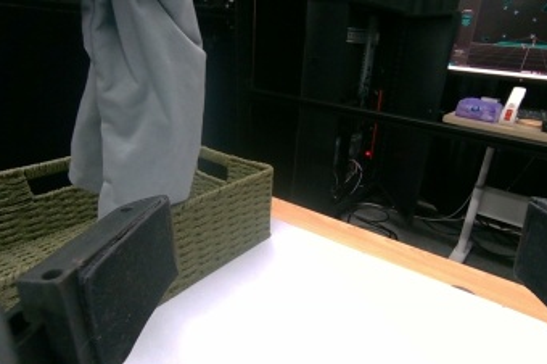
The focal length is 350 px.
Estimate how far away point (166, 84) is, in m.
0.29
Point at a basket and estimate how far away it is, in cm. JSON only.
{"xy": [221, 200], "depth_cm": 45.9}
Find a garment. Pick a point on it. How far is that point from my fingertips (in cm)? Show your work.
Where the fingertips would meet: pixel (340, 213), depth ≈ 11.2 cm
Garment: pixel (137, 97), depth ≈ 29.0 cm
Forward = object depth - fingertip depth = 29.0 - 11.2 = 17.8 cm
Right of the fingertips ≈ -15.5 cm
Down from the fingertips ≈ -8.6 cm
Distance = √(forward² + right² + down²) = √(17.8² + (-15.5)² + (-8.6)²) = 25.1 cm
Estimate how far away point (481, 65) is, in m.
1.50
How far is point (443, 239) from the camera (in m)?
2.03
